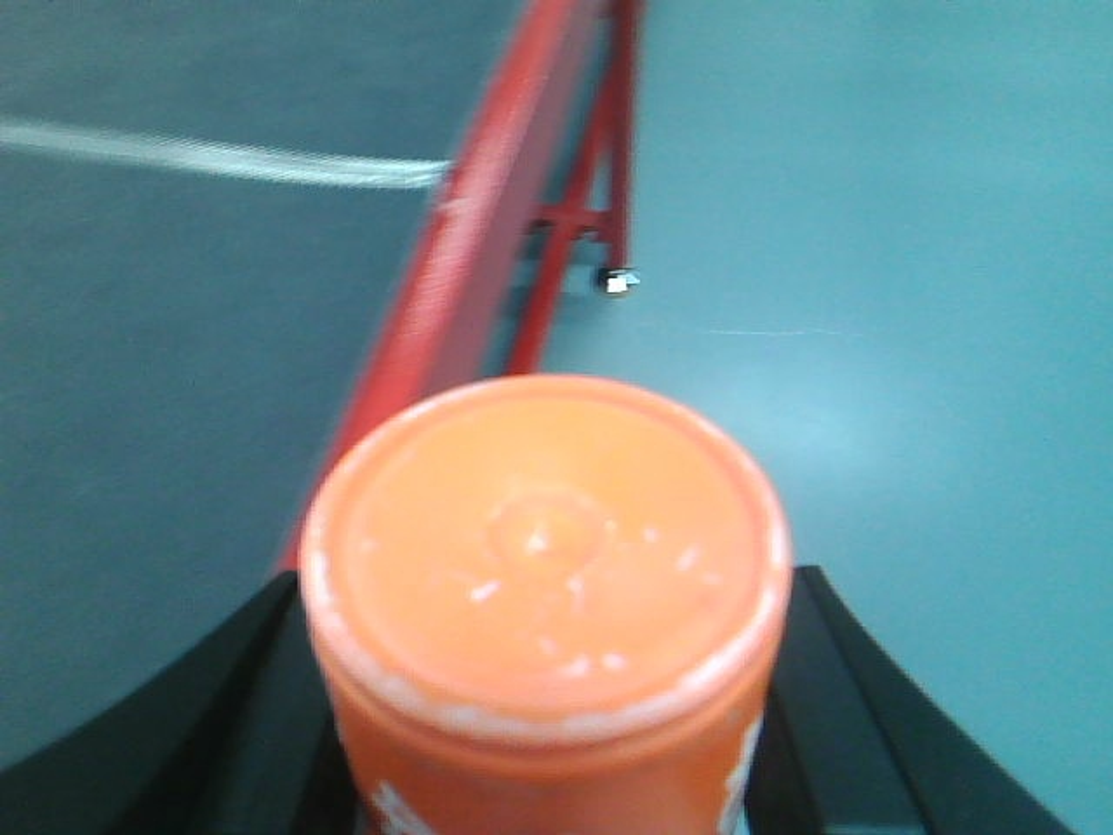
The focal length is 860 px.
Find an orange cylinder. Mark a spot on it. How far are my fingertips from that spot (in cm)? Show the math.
Where the fingertips would meet: at (538, 593), depth: about 12.0 cm
Orange cylinder: at (546, 573), depth: about 8.8 cm
Forward = object depth - fingertip depth = 8.8 - 12.0 = -3.2 cm
Right of the fingertips: about 0.1 cm
Down from the fingertips: about -1.0 cm
Straight-line distance = sqrt(forward^2 + right^2 + down^2) = sqrt((-3.2)^2 + 0.1^2 + (-1.0)^2) = 3.4 cm
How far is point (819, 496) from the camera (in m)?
1.402
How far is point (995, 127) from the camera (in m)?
1.841
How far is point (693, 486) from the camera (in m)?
0.097
